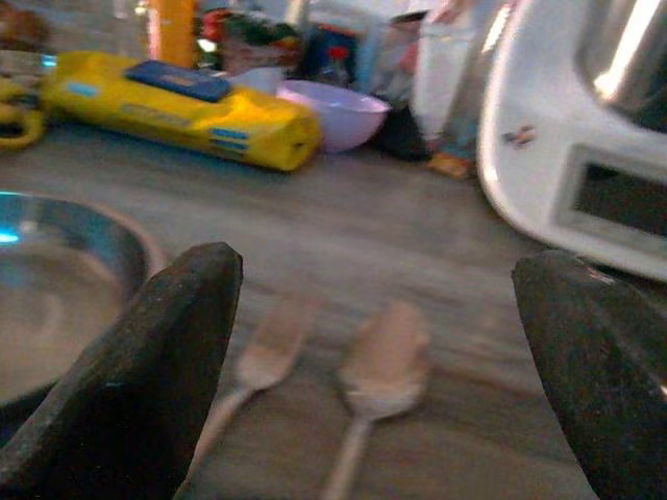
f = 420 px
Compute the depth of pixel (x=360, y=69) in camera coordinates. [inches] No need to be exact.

~23in

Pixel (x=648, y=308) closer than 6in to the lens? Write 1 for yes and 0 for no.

1

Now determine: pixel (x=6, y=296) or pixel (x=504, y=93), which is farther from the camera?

pixel (x=504, y=93)

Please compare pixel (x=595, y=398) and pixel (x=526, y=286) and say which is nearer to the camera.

pixel (x=595, y=398)

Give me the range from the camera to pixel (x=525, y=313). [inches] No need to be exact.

~4in

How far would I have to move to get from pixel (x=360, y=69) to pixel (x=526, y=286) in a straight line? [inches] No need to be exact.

~21in

